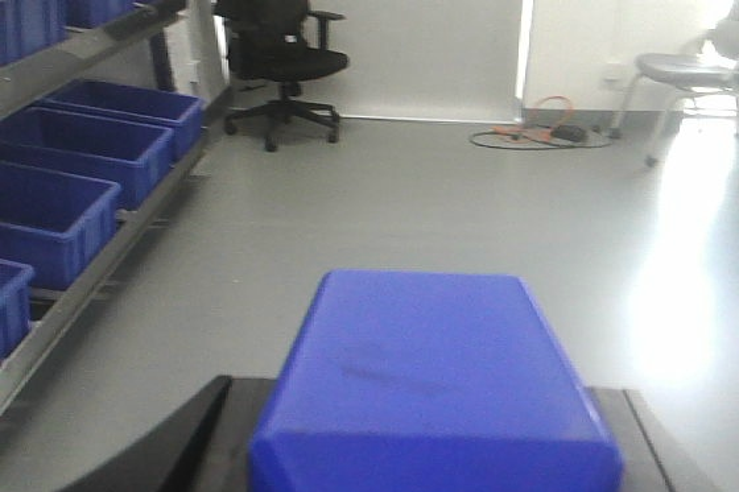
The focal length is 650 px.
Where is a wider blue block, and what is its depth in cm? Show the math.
Position in the image: (438, 462)
Endpoints: (251, 452), (618, 452)
Span in the image = 618 - 251 = 367 px
Real span ~ 4.3 cm
Distance from the camera = focal length * real span / span in the image = 650 * 4.3 / 367 = 7.6 cm
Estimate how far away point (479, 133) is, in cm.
346.7
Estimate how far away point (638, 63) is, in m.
3.212
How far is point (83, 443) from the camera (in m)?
1.508
